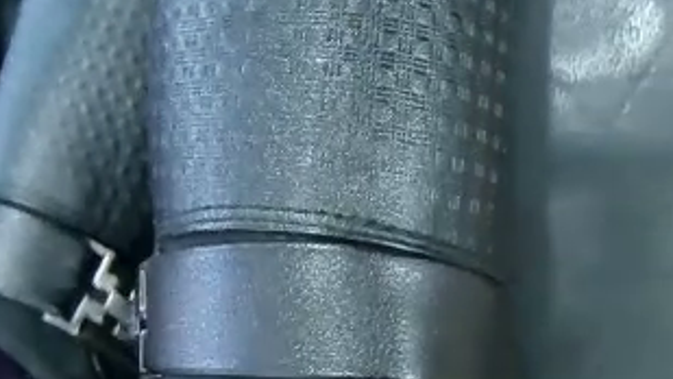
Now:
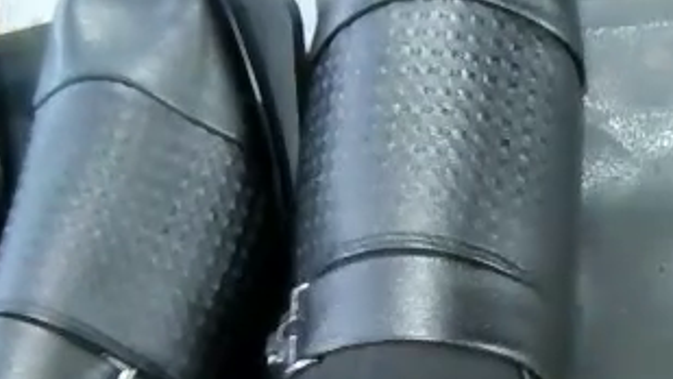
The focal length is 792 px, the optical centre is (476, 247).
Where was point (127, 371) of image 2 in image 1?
[108, 256]
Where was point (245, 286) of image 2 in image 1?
hidden
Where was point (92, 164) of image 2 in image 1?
[81, 37]
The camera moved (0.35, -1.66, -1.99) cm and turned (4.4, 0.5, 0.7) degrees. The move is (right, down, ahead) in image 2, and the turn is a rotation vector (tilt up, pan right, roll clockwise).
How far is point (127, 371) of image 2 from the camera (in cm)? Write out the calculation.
Same point in image 1: (108, 256)
Lens distortion: too large to triangulate
Depth by eye: about 20.5 cm
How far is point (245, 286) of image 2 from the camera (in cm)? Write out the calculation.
Same point in image 1: hidden, so can't triangulate
Depth by eye: about 23.4 cm
